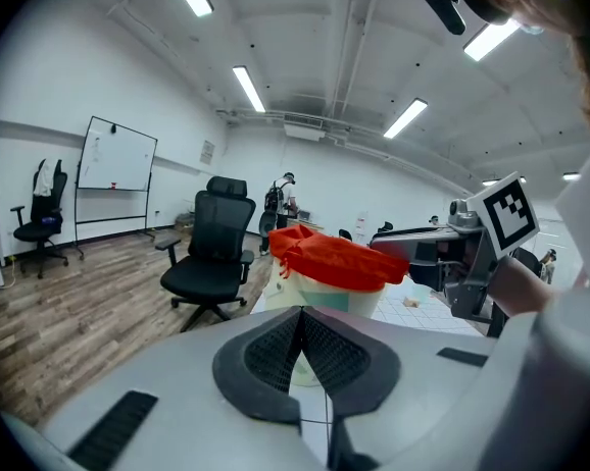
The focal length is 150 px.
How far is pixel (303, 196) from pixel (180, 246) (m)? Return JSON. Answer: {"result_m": 3.02}
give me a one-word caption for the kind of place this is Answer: Workspace
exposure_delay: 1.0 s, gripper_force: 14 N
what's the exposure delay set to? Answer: 1.0 s
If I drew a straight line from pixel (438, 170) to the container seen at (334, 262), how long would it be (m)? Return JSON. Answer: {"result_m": 5.51}
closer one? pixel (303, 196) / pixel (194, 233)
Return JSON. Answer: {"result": "pixel (194, 233)"}
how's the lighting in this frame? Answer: The room is brightly lit by ceiling strip lights.
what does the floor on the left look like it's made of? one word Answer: Wood
